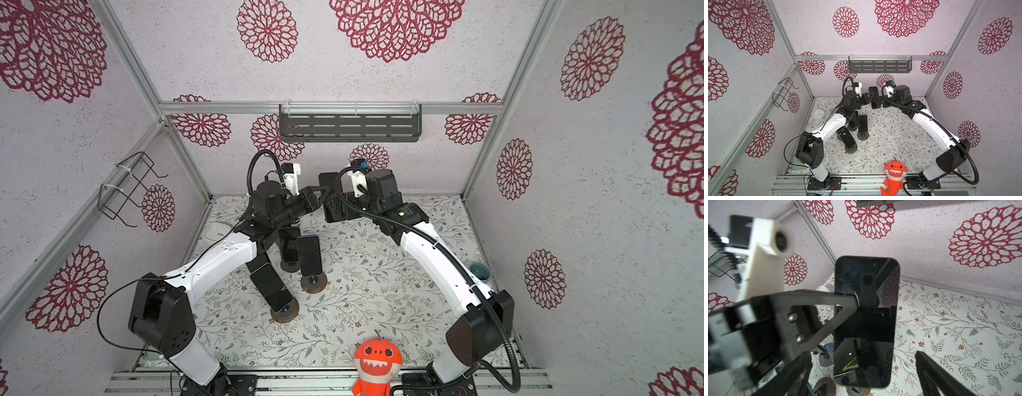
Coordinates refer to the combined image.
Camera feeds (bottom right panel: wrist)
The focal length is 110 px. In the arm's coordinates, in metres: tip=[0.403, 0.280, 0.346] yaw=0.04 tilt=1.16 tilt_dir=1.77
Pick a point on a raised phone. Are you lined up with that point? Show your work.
Raised phone: pixel (865, 322)
Spot straight below the gripper: (878, 367)
Error right in the image ≈ -0.003 m
Error up in the image ≈ 0.038 m
Image right, in the arm's axes = (cos(yaw), sin(yaw)) = (cos(0.04), sin(0.04)) = (0.999, 0.040)
Image up, in the arm's axes = (-sin(yaw), cos(yaw)) = (-0.040, 0.999)
Move = error right × image right + error up × image up = -0.003 × (0.999, 0.040) + 0.038 × (-0.040, 0.999) = (-0.005, 0.038) m
Target = tip + move = (0.403, 0.280) + (-0.005, 0.038) = (0.398, 0.318) m
Distance to move = √((-0.005)² + 0.038²) = 0.038 m
Lined up (within 0.02 m)? 0.038 ≥ 0.02, so no
